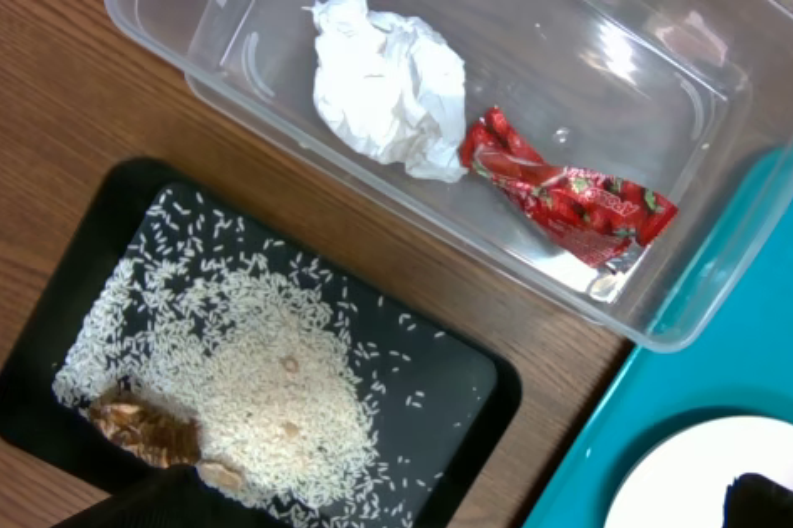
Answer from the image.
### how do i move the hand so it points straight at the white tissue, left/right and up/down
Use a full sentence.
Along its own axes, the gripper should go toward the white tissue by 4.4 centimeters to the left and 4.9 centimeters up.

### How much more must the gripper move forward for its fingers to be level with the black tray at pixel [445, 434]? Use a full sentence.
Along the gripper's pointing direction, the black tray lies ahead of the fingertips by 21.9 centimeters.

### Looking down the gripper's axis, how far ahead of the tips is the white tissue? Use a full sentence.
Depth-wise, along the approach, the white tissue lies in front of the fingers by 25.7 centimeters.

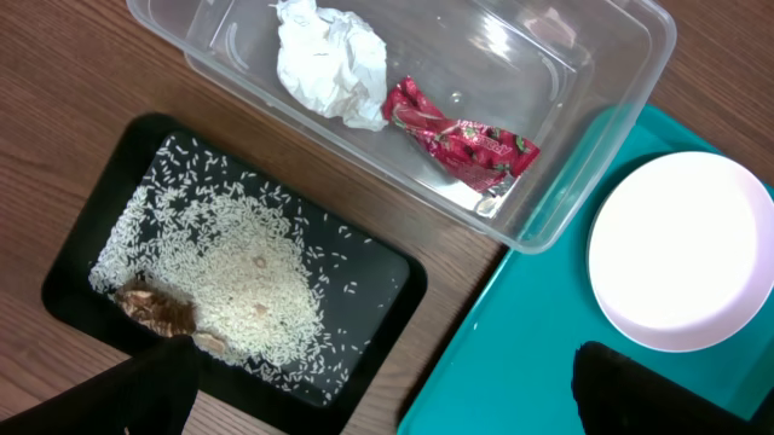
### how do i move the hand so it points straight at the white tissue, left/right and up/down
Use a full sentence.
Along its own axes, the gripper should go toward the white tissue by 4.4 centimeters to the left and 4.8 centimeters up.

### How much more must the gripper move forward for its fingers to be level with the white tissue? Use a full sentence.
Along the gripper's pointing direction, the white tissue lies ahead of the fingertips by 25.6 centimeters.

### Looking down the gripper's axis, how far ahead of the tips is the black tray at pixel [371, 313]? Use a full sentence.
Depth-wise, along the approach, the black tray lies in front of the fingers by 21.9 centimeters.

